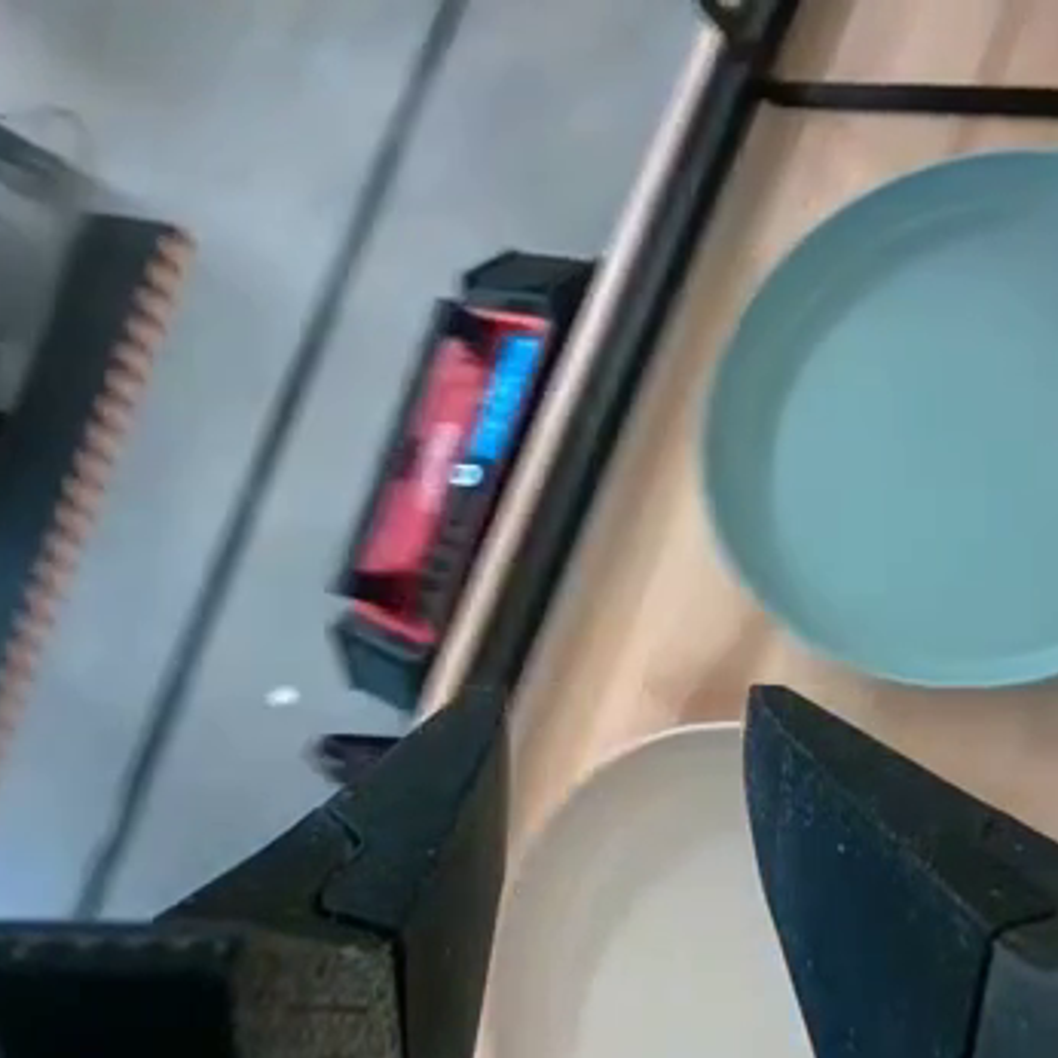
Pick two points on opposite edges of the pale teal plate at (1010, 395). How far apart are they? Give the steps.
Physical span ≈ 18.2 cm
Edges: (1004, 154), (1004, 683)
Span in pixels = 683 - 154 = 529 px
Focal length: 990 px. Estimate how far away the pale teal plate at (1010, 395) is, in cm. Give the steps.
Depth = focal length * physical span / span in pixels = 990 * 18.2 / 529 = 34.1 cm
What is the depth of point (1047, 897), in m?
0.062
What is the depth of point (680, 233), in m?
0.415
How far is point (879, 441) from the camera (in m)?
0.358
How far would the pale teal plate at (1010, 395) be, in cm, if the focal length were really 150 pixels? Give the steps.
Depth = focal length * physical span / span in pixels = 150 * 18.2 / 529 = 5.2 cm
